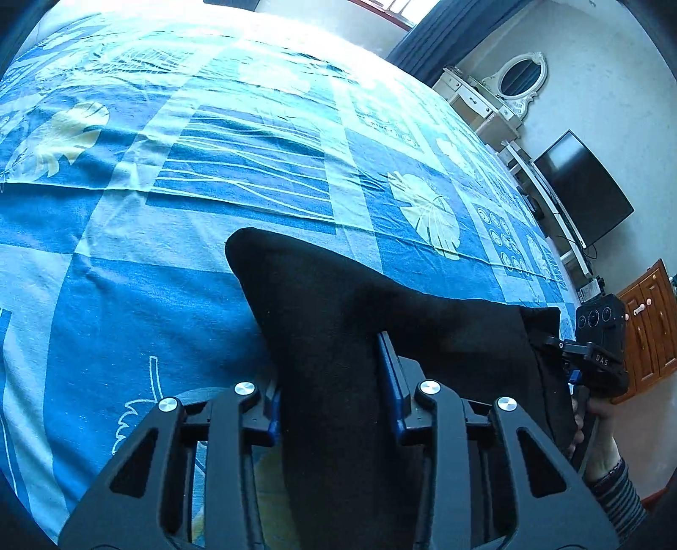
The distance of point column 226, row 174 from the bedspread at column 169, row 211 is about six centimetres.
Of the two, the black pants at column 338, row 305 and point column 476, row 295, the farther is point column 476, row 295.
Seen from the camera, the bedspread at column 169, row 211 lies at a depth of fourteen centimetres.
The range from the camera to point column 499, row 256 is thirty-seven centimetres.
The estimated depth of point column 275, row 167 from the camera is twenty-one centimetres.
